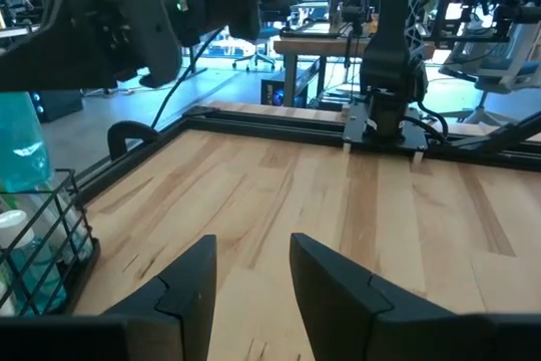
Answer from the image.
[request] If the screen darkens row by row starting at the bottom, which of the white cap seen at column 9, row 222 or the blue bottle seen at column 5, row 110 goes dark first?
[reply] The white cap.
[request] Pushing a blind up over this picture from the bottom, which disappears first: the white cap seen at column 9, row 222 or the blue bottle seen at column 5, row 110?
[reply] The white cap.
